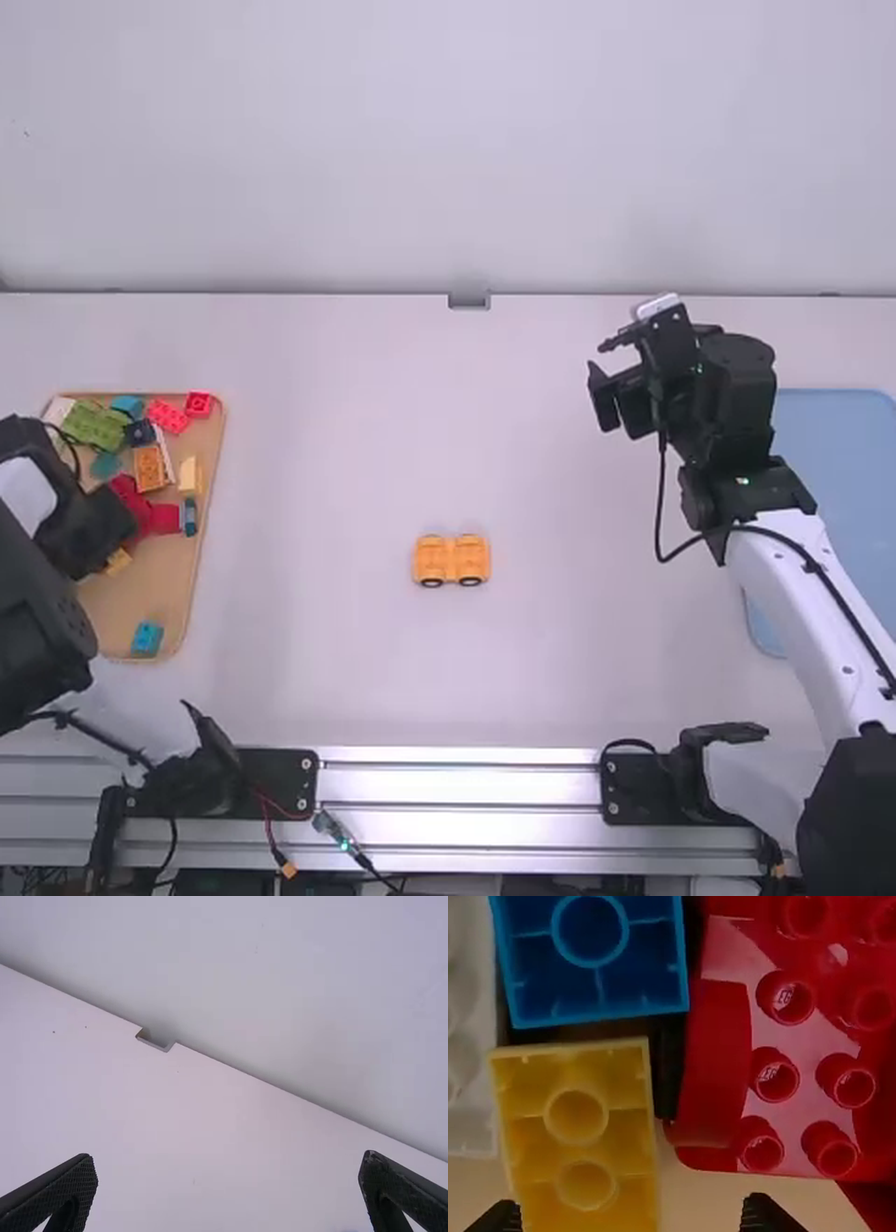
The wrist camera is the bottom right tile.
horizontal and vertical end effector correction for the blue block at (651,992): right by 0.00 m and up by 0.04 m
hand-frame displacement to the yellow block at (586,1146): left by 0.01 m, up by 0.01 m and forward by 0.01 m
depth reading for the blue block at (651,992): 0.09 m
